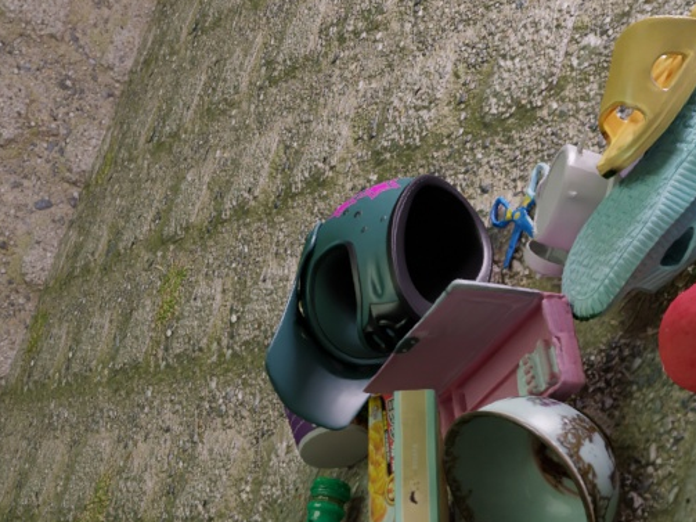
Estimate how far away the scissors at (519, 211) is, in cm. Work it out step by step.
Edges: (535, 165), (509, 268)
Actual span across the line of sight ≈ 11.3 cm
Span in pixels = √((535 − 509)² + (268 − 165)²) = 106 px
Focal length ≈ 1270 px
Depth = focal length × actual span / span in pixels = 1270 × 11.3 / 106 = 135.4 cm
